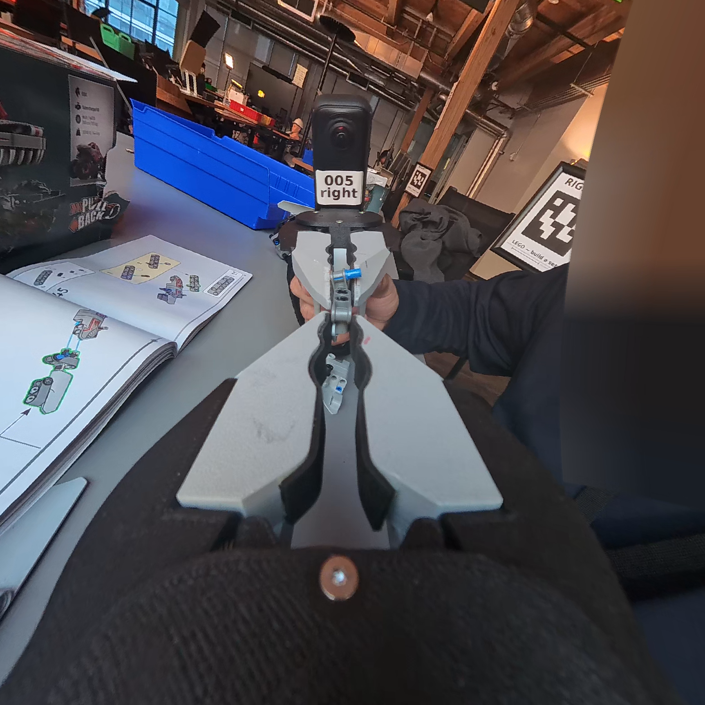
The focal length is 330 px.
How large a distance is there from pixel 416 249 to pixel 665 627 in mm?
1193

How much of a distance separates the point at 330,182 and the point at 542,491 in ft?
0.903

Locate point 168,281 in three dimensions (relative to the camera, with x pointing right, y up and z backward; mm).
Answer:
(-181, 71, -318)

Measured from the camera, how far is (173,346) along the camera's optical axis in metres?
0.227

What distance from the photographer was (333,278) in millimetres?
175

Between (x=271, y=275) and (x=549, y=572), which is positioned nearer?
(x=549, y=572)

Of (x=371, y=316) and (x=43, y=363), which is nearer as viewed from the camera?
(x=43, y=363)

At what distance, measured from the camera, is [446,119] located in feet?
10.741

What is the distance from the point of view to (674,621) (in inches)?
7.25

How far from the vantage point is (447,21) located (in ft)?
16.063

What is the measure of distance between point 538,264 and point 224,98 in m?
5.060

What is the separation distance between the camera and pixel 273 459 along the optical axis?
72 millimetres

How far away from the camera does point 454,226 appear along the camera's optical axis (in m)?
1.274

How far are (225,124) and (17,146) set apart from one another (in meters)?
4.634

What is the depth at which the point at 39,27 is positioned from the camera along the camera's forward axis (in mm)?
2740

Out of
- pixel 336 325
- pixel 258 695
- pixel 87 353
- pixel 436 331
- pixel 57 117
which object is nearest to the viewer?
pixel 258 695

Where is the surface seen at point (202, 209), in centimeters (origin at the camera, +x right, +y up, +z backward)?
(-25.4, 24.3, -54.5)
